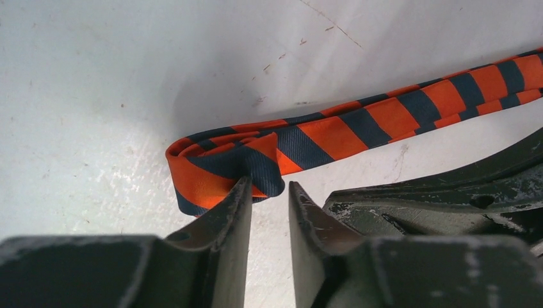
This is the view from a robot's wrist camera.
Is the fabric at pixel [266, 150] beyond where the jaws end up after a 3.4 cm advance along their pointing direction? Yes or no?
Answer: No.
